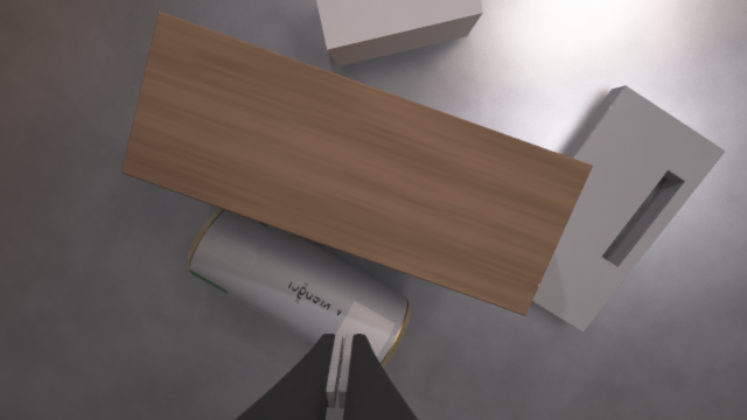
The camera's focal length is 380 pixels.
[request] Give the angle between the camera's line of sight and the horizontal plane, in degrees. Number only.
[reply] 80
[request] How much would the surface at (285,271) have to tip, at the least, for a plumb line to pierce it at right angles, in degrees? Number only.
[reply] 30
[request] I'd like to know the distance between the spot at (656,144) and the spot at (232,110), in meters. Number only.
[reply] 0.24
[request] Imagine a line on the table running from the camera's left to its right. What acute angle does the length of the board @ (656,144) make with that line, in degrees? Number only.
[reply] 58
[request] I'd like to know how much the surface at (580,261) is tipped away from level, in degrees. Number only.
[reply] 0
